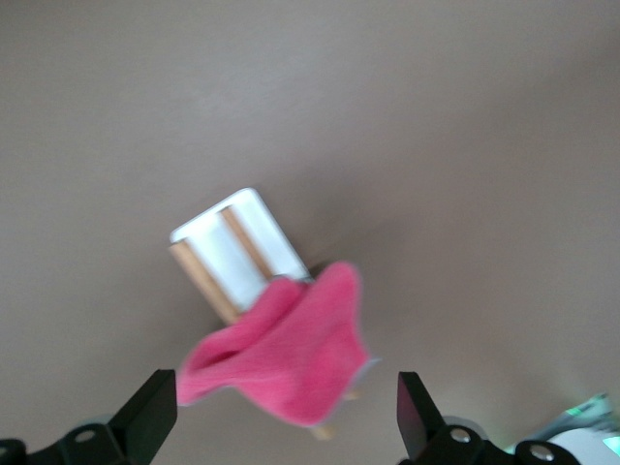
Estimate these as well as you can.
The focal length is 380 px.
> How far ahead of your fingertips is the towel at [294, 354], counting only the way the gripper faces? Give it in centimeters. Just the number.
15.9
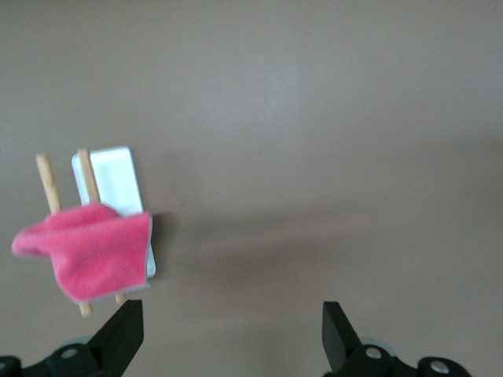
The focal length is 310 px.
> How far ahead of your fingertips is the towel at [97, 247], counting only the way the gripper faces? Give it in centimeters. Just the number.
27.1
